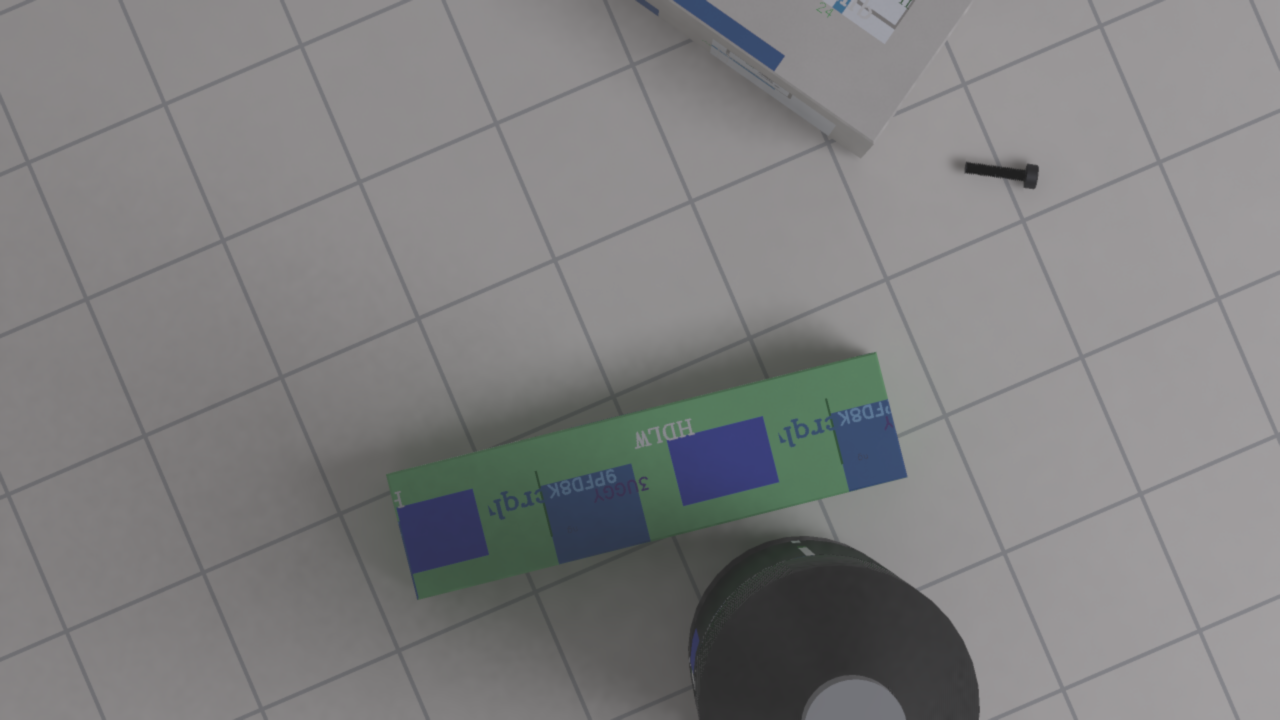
- distance from the spot at (709, 27) to the box at (646, 475): 0.17 metres
- the bolt at (1006, 173) camera depth: 1.27 metres
- the spot at (837, 485) z-depth: 1.24 metres
